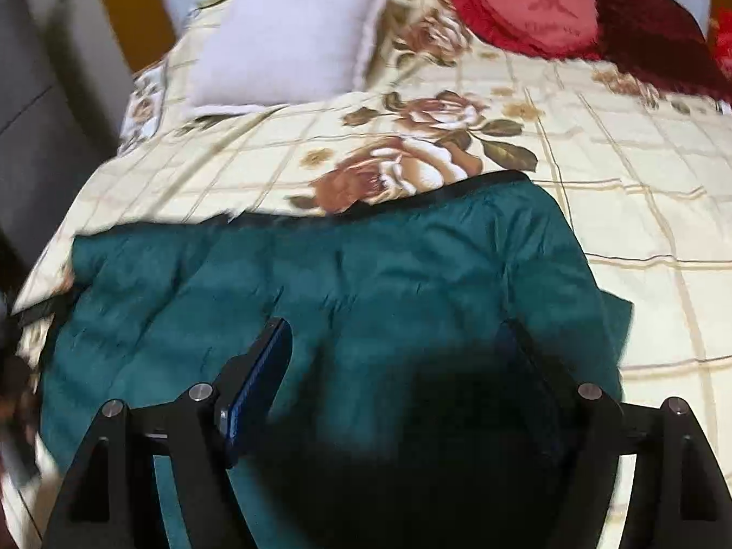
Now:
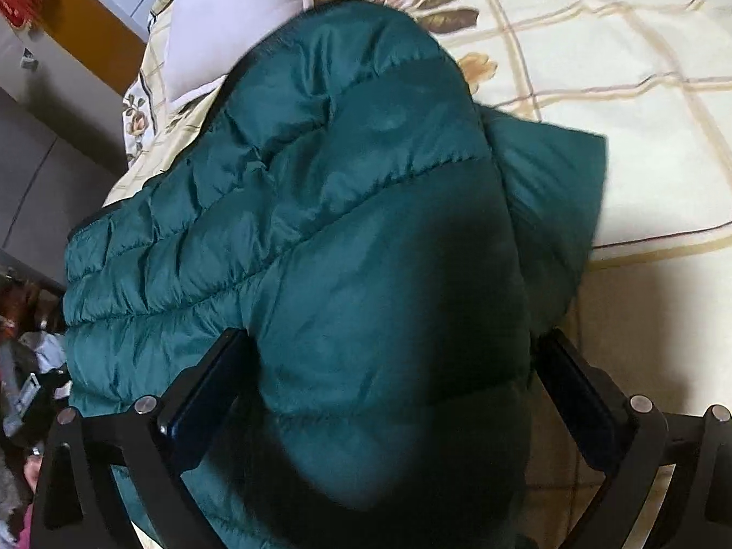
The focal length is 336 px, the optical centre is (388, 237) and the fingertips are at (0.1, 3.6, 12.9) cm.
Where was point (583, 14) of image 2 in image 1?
[617, 189]
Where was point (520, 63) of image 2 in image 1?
[569, 221]
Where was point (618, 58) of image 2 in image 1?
[636, 235]
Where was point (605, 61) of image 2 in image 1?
[628, 236]
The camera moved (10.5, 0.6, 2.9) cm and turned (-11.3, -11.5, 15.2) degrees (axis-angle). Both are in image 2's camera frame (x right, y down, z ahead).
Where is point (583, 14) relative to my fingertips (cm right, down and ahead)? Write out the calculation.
Same point in image 1: (617, 189)
Lens distortion: large, but it mostly cancels out here
Corrected for the turn = (617, 189) rotated by (11.3, 11.5, -15.2) degrees = (719, 16)
Shift in x = 719 - 583 = 136 px
Pixels from centre = 719 - 388 = 331 px
Depth = (focal length * move right - pixels from centre * move ahead) / shift = (336 * 10.5 - 331 * 2.9) / 136 = (3528 - 959.9) / 136 = 2568.1 / 136 = 18.9 cm
Right of the camera: about 15.4 cm
Down from the camera: about -17.7 cm
Offset = (right, down, depth) - fingertips = (15.4, -17.7, 18.9) - (0.1, 3.6, 12.9) = (15.3, -21.3, 6.0) cm
If I closed now, would that point be between the fingertips? no
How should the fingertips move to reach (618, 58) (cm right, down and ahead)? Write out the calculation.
Same point in image 1: (636, 235)
Lens distortion: too large to triangulate
Estimated depth: about 15.1 cm
Right of the camera: about 14.3 cm
Down from the camera: about -11.2 cm
Offset = (right, down, depth) - fingertips = (14.3, -11.2, 15.1) - (0.1, 3.6, 12.9) = (14.2, -14.8, 2.2) cm
If I closed now, would that point be between the fingertips? no
